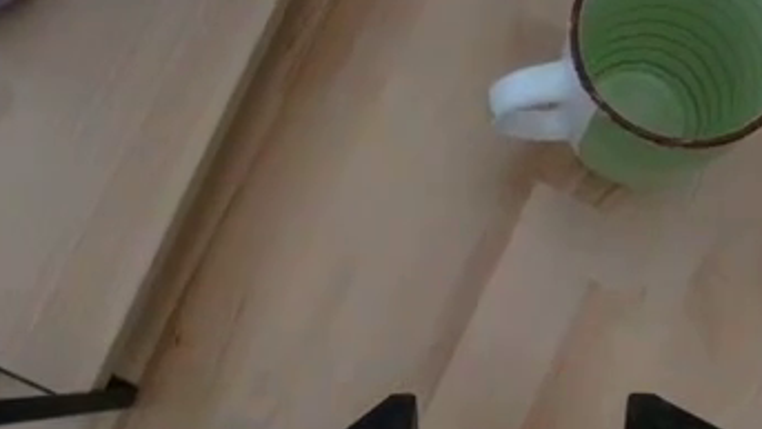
If this shot were printed on clear film and looked at from the front, would the mug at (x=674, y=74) appear on the left or right of the white handle?
right
Going left to right through the image, is the white handle the first of the mug and the white handle you would count?
yes
